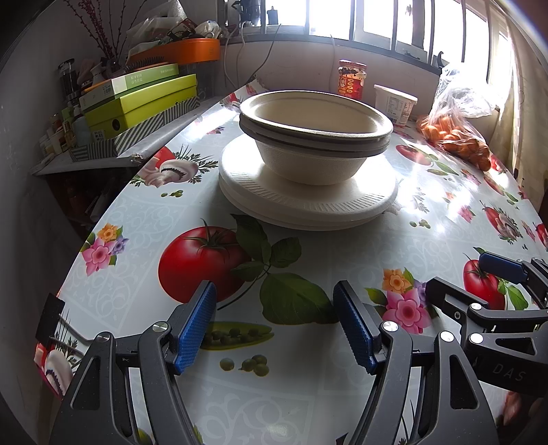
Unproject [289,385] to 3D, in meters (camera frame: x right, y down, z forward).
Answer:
(0.008, 0.083, 0.084)

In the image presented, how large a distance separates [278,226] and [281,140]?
0.067 metres

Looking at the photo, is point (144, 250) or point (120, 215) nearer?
point (144, 250)

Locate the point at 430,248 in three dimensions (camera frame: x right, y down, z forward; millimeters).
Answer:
(137, 21, 147)

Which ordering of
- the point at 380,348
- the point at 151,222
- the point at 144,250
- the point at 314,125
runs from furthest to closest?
the point at 314,125
the point at 151,222
the point at 144,250
the point at 380,348

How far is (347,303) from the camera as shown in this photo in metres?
0.090

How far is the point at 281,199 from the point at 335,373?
0.394ft

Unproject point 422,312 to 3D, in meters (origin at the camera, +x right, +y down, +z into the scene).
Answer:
(0.101, 0.060, 0.107)

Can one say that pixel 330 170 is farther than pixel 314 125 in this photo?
No

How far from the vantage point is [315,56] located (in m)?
0.506

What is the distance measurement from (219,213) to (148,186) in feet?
0.346

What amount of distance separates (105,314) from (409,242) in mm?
245

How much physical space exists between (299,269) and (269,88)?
660 millimetres

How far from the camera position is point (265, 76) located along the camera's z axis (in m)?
0.573

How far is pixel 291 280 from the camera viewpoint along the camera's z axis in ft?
0.431

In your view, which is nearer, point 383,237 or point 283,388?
point 283,388

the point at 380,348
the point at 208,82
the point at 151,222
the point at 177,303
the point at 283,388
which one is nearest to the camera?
the point at 380,348

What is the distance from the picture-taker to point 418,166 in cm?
25.9

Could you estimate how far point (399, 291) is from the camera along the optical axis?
122 millimetres

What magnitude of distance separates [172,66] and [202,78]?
141 millimetres

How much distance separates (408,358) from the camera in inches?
1.93

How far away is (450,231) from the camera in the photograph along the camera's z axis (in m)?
0.162

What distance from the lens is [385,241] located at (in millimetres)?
154
